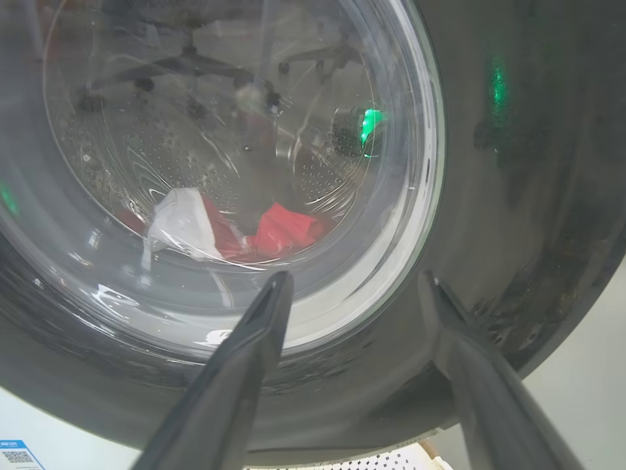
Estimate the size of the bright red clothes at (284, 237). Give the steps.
Physical size ~ 5.2 cm
Edges: (278, 256), (294, 212)
Size in pixels = sqrt((294 - 278)**2 + (256 - 212)**2) = 47 px
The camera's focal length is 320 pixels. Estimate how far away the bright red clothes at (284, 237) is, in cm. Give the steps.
Distance = focal length * physical size / size in pixels = 320 * 5.2 / 47 = 35.4 cm
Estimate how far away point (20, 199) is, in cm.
23.0
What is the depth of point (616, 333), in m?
0.92
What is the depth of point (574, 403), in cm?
68.6
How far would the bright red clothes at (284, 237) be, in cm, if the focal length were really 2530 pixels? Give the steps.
Distance = focal length * physical size / size in pixels = 2530 * 5.2 / 47 = 279.9 cm
